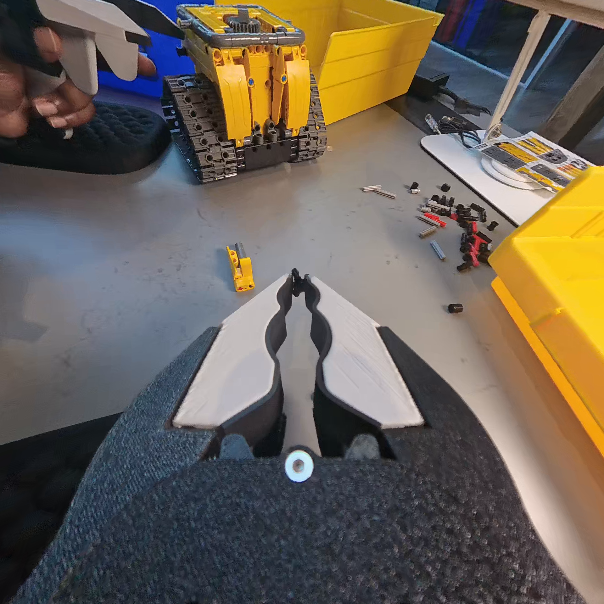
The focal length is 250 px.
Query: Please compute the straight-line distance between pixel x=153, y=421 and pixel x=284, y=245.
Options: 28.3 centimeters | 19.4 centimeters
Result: 19.4 centimeters
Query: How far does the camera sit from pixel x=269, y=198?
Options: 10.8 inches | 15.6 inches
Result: 10.8 inches
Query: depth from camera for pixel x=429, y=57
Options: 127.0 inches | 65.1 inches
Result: 127.0 inches
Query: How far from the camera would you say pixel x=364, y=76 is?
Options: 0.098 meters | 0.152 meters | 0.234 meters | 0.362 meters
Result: 0.362 meters
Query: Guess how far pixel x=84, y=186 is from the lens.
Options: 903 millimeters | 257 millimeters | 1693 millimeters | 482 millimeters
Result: 257 millimeters
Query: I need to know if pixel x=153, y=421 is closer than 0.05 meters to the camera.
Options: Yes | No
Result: No
